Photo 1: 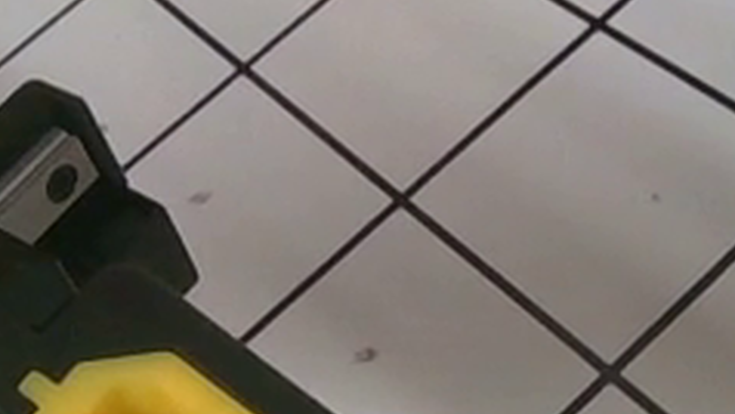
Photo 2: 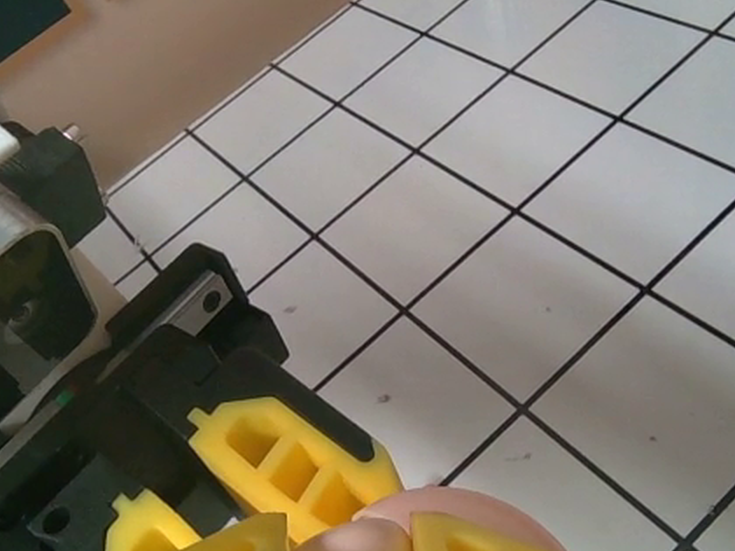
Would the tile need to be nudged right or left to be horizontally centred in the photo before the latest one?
left
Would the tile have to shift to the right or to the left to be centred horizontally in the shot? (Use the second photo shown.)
left
